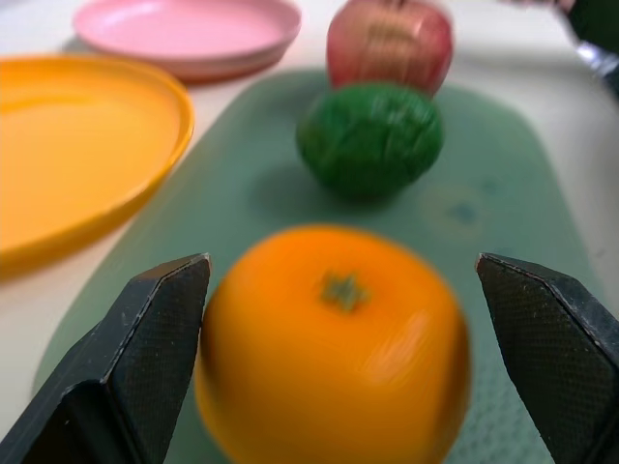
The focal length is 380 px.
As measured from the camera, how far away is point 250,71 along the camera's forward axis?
30.3 cm

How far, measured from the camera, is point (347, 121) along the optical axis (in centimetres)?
16.0

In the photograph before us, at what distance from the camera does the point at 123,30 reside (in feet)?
1.103

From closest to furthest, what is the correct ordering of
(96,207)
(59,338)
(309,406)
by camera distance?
1. (309,406)
2. (59,338)
3. (96,207)

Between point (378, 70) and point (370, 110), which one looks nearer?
point (370, 110)

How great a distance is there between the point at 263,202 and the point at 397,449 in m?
0.139

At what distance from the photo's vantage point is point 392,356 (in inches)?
2.93

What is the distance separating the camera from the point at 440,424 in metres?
0.076

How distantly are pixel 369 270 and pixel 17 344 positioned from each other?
13.1 cm

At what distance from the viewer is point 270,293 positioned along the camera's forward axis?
3.26 inches

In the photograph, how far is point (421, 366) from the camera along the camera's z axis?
0.248 feet

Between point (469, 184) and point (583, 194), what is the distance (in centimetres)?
6.4

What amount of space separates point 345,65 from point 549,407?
20.0 centimetres

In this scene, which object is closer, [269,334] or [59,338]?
[269,334]

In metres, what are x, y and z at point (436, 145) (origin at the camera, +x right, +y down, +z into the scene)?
(0.056, -0.039, 0.170)

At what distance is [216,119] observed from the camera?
248mm

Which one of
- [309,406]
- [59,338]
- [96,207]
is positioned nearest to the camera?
[309,406]

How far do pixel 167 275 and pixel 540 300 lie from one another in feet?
0.241

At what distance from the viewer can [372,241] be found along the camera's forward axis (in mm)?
100

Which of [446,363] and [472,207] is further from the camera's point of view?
[472,207]

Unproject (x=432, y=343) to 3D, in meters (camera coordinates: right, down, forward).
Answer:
(0.025, 0.023, 0.079)

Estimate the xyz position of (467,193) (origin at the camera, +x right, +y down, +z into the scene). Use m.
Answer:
(0.083, -0.021, 0.202)
